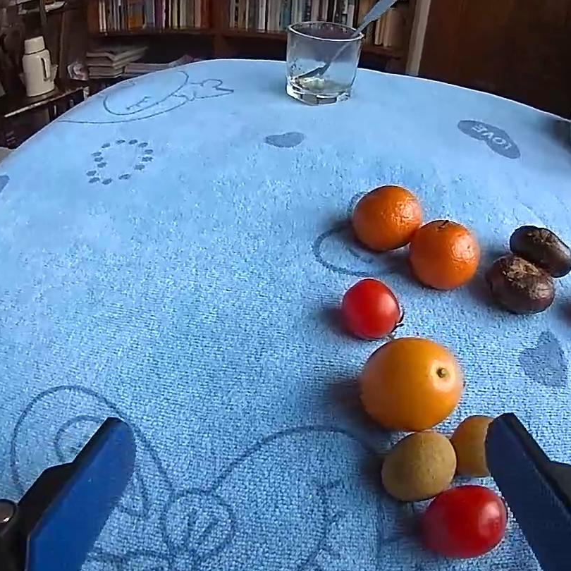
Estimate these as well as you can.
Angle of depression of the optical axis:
45 degrees
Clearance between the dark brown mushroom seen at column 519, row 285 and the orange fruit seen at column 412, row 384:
8.3 cm
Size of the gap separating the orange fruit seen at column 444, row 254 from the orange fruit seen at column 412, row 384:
7.3 cm
